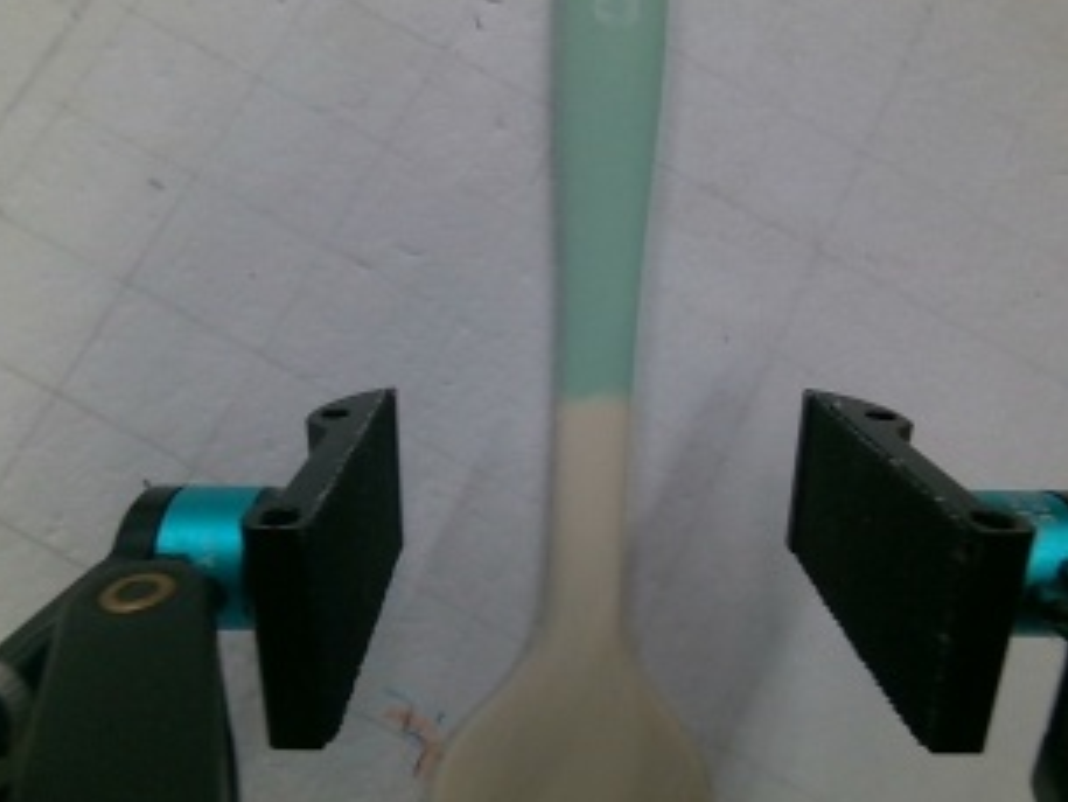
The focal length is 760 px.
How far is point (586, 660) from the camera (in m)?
0.11
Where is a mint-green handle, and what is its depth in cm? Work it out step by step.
Pixel: (593, 243)
Edges: (558, 194), (649, 194)
Size in pixels = 649 - 558 = 91 px
Actual size: about 1.5 cm
Distance from the camera = focal length * actual size / size in pixels = 760 * 1.5 / 91 = 12.5 cm
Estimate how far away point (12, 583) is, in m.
0.11
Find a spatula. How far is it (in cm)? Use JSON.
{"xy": [572, 758], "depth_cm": 11.0}
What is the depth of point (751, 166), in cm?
12.7
